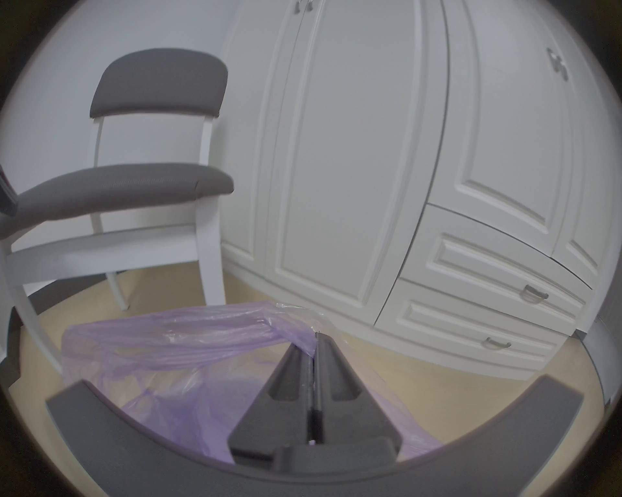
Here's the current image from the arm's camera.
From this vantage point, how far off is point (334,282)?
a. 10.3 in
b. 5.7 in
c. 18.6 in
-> c.
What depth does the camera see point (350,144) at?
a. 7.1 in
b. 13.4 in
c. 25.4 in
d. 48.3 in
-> b.
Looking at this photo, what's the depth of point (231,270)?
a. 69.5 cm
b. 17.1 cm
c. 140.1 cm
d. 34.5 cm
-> a.
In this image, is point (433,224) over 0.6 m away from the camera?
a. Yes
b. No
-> b.
